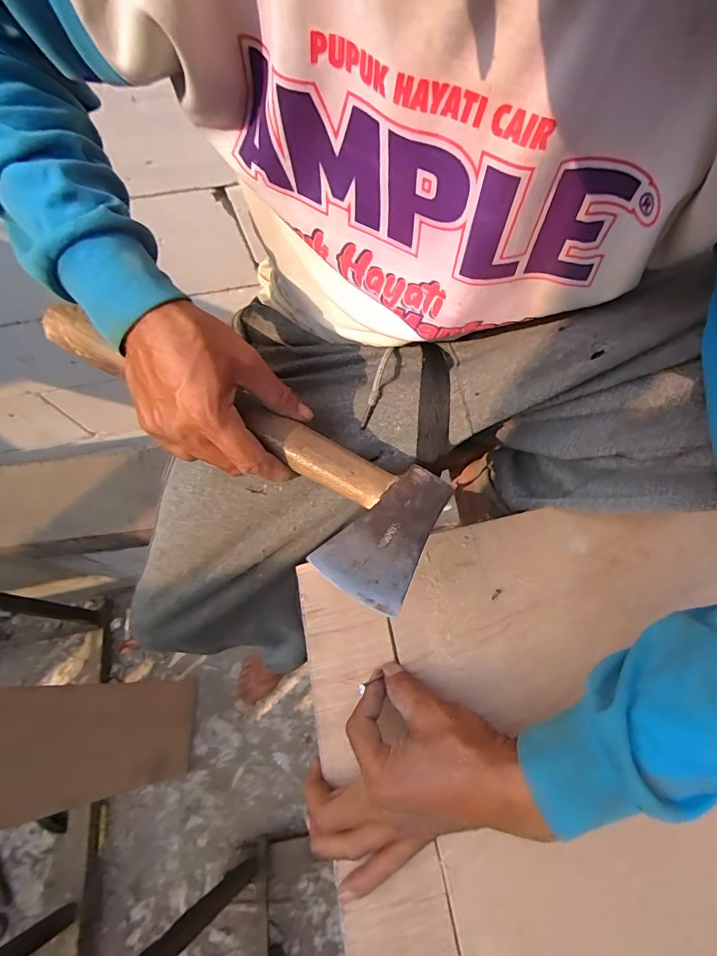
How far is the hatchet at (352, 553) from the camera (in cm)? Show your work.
Edge pixels: (41, 320), (444, 510)
True size ~ 32.2 cm
Size in pixels = sqrt((444 - 41)**2 + (510 - 320)**2) = 446 px
Focal length ~ 430 px
Depth = focal length * true size / size in pixels = 430 * 32.2 / 446 = 31.0 cm
